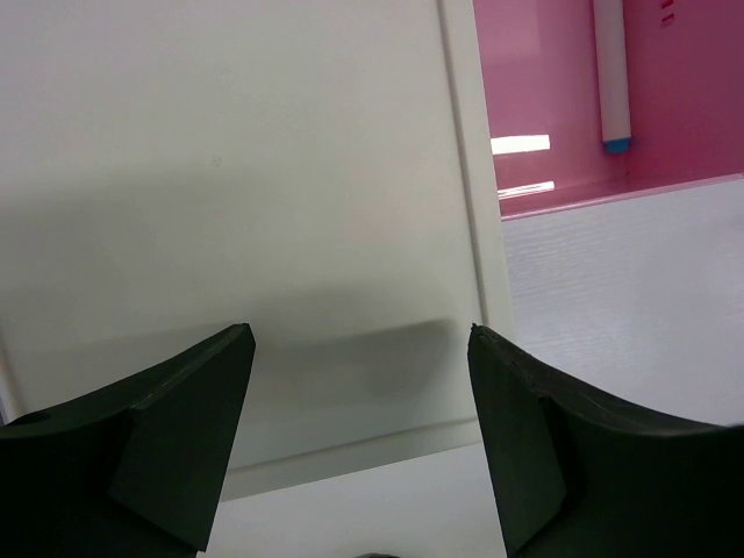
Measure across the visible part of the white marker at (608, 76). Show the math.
Real size ≈ 1.4 cm
Edges: (598, 77), (626, 75)
Size in the image = √((626 − 598)² + (77 − 75)²) = 28 px
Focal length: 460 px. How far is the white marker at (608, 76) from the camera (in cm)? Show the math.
Distance from the camera = focal length × real size / size in the image = 460 × 1.4 / 28 = 23.0 cm
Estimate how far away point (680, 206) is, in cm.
33.3
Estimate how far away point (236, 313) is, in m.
0.152
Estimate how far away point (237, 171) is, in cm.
14.5
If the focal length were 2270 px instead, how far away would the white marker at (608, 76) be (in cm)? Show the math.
Distance from the camera = focal length × real size / size in the image = 2270 × 1.4 / 28 = 113.5 cm
